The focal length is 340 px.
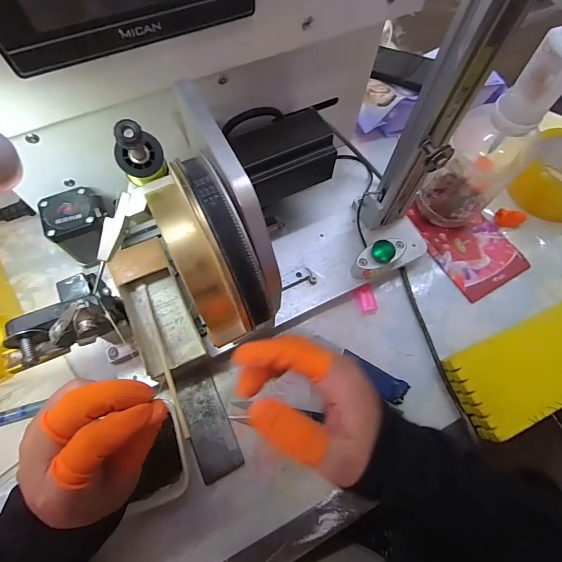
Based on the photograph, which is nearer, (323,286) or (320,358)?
(320,358)

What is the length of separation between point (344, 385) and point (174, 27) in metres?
0.222

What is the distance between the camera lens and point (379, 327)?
364mm

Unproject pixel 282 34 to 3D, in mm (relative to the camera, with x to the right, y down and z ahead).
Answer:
(1, -167, 231)

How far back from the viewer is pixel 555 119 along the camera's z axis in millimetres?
492

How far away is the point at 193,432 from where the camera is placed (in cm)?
31.7

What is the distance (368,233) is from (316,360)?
0.759 feet

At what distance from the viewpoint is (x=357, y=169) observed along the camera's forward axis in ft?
1.387

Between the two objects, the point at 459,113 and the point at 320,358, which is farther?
the point at 459,113

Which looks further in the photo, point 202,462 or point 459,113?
point 202,462

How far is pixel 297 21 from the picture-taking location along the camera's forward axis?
230mm

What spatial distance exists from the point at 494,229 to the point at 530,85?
18.4cm

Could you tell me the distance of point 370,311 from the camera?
367mm

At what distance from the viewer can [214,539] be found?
0.942 ft

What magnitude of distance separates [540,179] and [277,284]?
0.405 metres

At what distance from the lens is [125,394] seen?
18.6 cm

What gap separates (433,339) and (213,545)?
0.278m

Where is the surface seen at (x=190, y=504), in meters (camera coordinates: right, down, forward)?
(-0.079, 0.195, 0.298)

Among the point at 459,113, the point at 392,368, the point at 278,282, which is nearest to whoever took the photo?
the point at 278,282

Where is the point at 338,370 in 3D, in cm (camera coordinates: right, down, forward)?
(3.3, 5.0, 19.3)

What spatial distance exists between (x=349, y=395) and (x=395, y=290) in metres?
0.210

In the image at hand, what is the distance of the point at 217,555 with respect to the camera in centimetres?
28.3

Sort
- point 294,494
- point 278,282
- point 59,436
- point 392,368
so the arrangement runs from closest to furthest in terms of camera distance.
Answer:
point 59,436 → point 278,282 → point 294,494 → point 392,368
